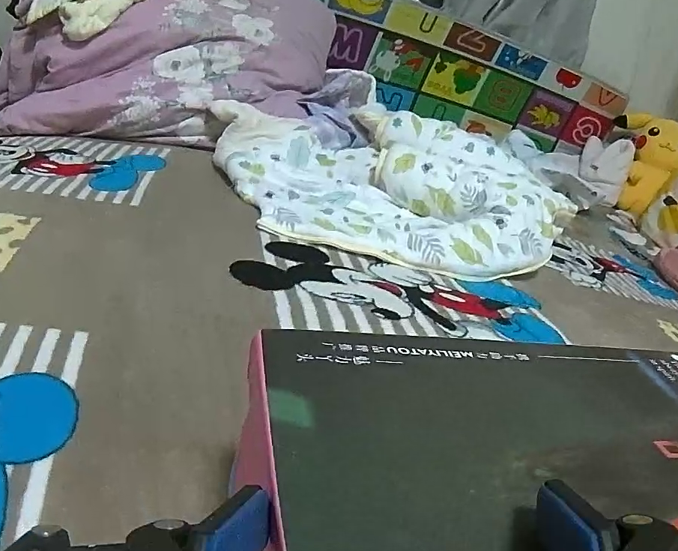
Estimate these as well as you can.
<question>Depth to the point at (464,210), please. (in cm) Round it.</question>
<answer>81cm.</answer>
<question>Give me the direct distance from the point at (121,300) to the point at (464,210). (in cm) Round it.</question>
<answer>52cm.</answer>
<question>Judging from the image, how far is the point at (124,211) from the point at (145,232) in cm? Round it.</question>
<answer>6cm.</answer>
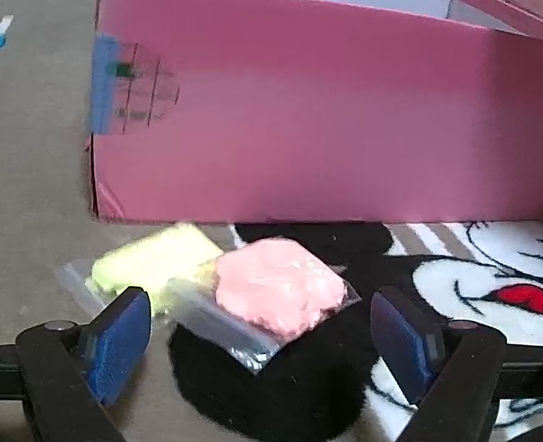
<question>Depth to the point at (396,190), please. (in cm) Round it.</question>
<answer>27cm.</answer>
<question>Give me the direct distance from the point at (192,317) to the point at (508,34). (in cm) Round it.</question>
<answer>19cm.</answer>
<question>Judging from the image, how far is the point at (279,30) from the point at (396,190) in cm? Round it.</question>
<answer>11cm.</answer>
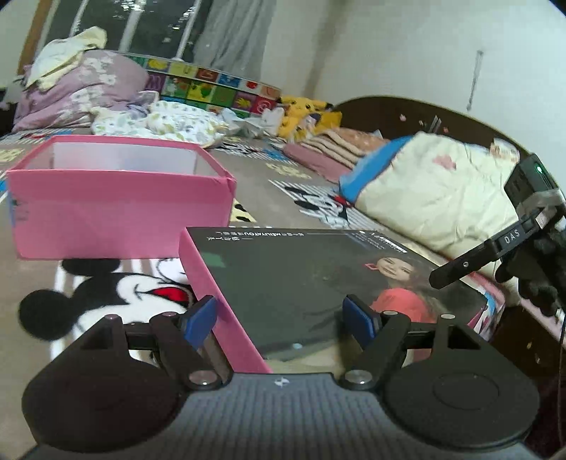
<question>Depth to the point at (435,235), please. (in cm) Round it.</question>
<answer>64cm.</answer>
<question>Give me the direct distance from the point at (157,69) to the point at (194,83). (in cm) Round it.</question>
<answer>29cm.</answer>
<question>Judging from the image, how far is the point at (435,235) from the point at (288,83) in cm? Round it.</question>
<answer>181cm.</answer>
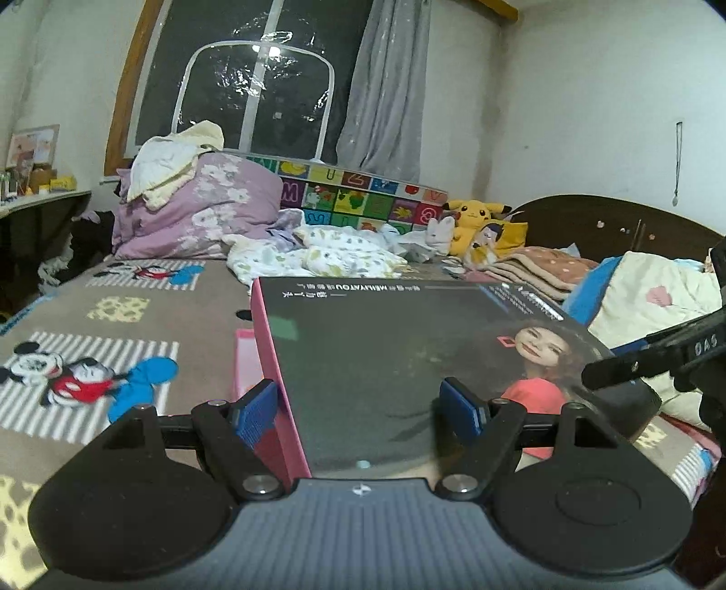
<question>Depth to the point at (495,386), please. (in cm) Round it.</question>
<answer>18cm.</answer>
<question>Give me the direct distance from the point at (179,350) to the point at (647,236). (in cm) Round it.</question>
<answer>166cm.</answer>
<question>Judging from the image, how far is the point at (153,346) from the point at (612,145) in cm? Round it.</question>
<answer>195cm.</answer>
